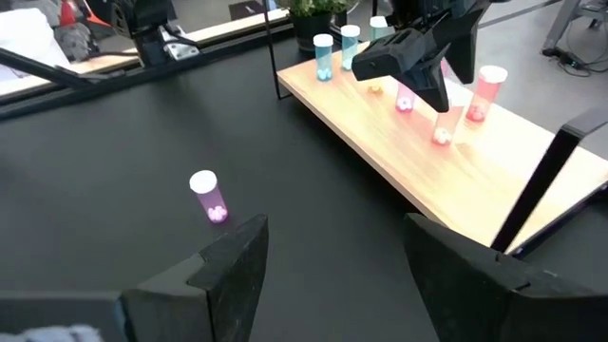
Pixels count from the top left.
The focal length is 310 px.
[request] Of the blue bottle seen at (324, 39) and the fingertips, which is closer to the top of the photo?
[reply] The blue bottle seen at (324, 39) is closer to the top edge than the fingertips.
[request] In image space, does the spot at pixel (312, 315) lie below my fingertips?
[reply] Yes.
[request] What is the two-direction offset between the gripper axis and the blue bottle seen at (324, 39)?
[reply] You'd move 1.5 cm right and 7.9 cm up.
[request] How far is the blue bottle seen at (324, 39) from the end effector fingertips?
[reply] Distance is 38.1 cm.
